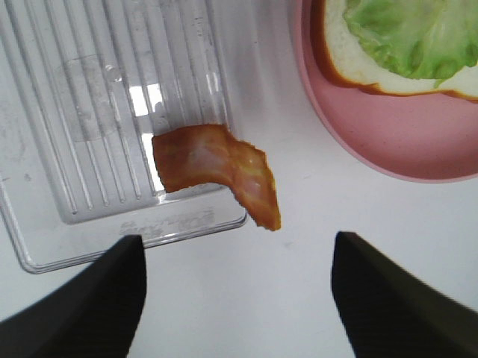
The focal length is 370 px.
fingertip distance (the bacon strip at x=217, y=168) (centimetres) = 13
